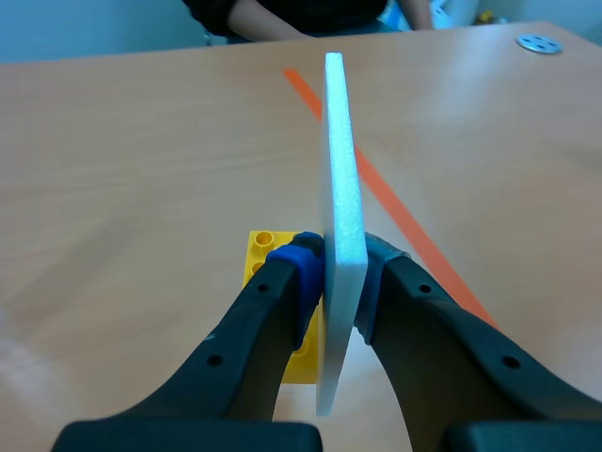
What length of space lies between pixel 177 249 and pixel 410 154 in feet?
0.84

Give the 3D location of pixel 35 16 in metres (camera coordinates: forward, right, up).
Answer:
(0.701, -0.514, 0.415)

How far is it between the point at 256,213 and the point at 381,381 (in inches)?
6.57

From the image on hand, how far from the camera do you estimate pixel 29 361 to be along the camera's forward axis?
0.727 ft

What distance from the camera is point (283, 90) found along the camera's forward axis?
18.17 inches

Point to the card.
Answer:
(339, 208)

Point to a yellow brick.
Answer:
(255,255)

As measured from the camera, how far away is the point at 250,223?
1.018 feet

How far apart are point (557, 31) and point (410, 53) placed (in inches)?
14.36

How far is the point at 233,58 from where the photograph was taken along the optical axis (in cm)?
50.9

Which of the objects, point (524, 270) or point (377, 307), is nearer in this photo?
point (377, 307)

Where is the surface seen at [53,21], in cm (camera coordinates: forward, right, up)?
(72.5, -49.7, 42.1)

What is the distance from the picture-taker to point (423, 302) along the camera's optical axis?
0.08 metres

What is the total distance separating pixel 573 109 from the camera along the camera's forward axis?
1.644 ft

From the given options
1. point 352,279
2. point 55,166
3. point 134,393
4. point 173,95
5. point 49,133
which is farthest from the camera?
point 173,95

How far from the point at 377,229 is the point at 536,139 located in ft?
0.89

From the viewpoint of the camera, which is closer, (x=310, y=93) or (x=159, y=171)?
(x=159, y=171)

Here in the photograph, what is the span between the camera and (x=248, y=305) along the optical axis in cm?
8.2

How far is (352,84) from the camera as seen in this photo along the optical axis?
1.600 feet
